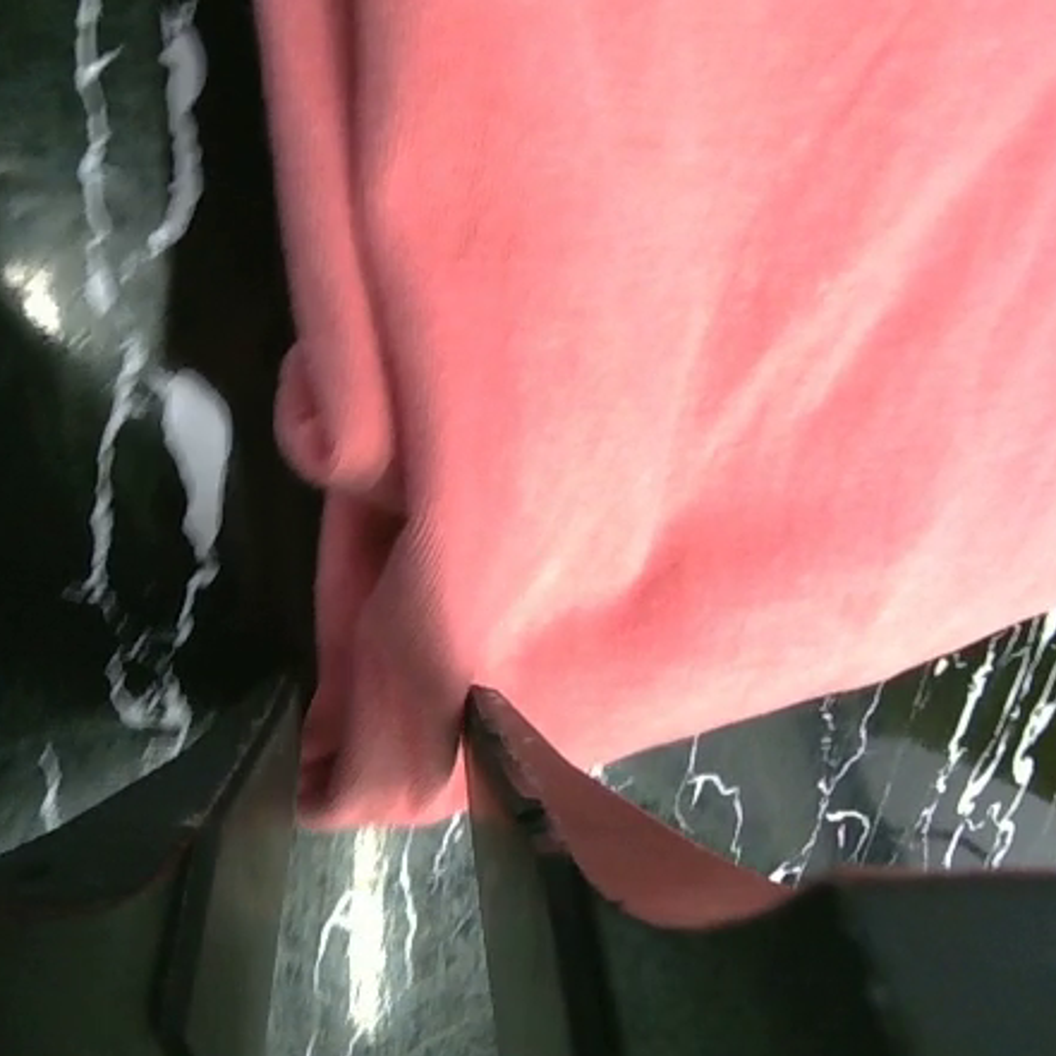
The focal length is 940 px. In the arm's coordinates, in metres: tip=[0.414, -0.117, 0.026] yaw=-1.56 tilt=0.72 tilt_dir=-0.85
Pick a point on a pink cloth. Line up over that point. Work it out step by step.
Pink cloth: pixel (719, 381)
Where the gripper would land: (379, 704)
Offset right in the image ~ 0.054 m
Offset up in the image ~ 0.048 m
Image right, in the arm's axes = (cos(yaw), sin(yaw)) = (cos(-1.56), sin(-1.56)) = (0.011, -1.000)
Image up, in the arm's axes = (-sin(yaw), cos(yaw)) = (1.000, 0.011)
Move = offset right * image right + offset up * image up = 0.054 * (0.011, -1.000) + 0.048 * (1.000, 0.011) = (0.049, -0.053) m
Target = tip + move = (0.414, -0.117) + (0.049, -0.053) = (0.463, -0.170) m
Distance to move = sqrt(0.049**2 + (-0.053)**2) = 0.072 m
Lined up before moving (within 0.02 m)? 0.072 >= 0.02, so no
